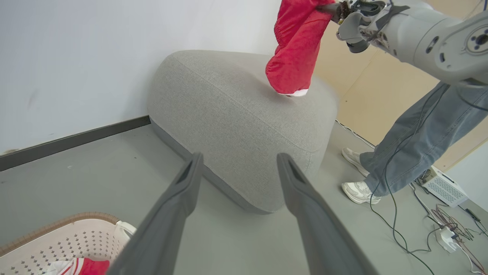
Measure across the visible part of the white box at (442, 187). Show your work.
Actual span ≈ 18.9 cm
Endpoints: (436, 197), (450, 178)
Span in the image = √((450 − 436)² + (197 − 178)²) = 24 px
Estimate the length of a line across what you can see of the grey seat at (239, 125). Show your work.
Actual span ≈ 54.8 cm
Endpoints: (150, 86), (321, 161)
Span in the image = √((321 − 150)² + (161 − 86)²) = 187 px
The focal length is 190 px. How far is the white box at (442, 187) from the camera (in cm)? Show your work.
Depth = focal length × actual span / span in the image = 190 × 18.9 / 24 = 149.6 cm
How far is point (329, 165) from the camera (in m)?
1.130
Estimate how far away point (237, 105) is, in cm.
47.5
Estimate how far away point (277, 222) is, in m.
0.661
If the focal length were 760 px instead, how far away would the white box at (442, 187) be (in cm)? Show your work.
Depth = focal length × actual span / span in the image = 760 × 18.9 / 24 = 598.5 cm
